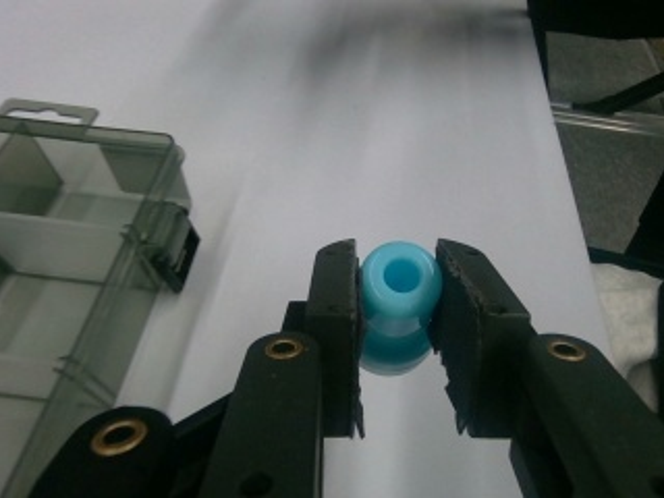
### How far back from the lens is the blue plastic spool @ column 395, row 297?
Maybe 8.3cm.

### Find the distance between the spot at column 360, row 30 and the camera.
Approximately 31.7cm.

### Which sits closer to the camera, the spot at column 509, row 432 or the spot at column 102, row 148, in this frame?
Pretty sure it's the spot at column 509, row 432.

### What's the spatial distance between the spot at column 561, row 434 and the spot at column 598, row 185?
About 131.5cm.

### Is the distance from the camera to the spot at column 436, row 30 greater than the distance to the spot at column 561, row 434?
Yep.

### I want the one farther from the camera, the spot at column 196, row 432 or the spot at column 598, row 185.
The spot at column 598, row 185 is deeper.

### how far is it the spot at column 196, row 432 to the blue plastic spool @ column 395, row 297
Straight line: 4.0cm.

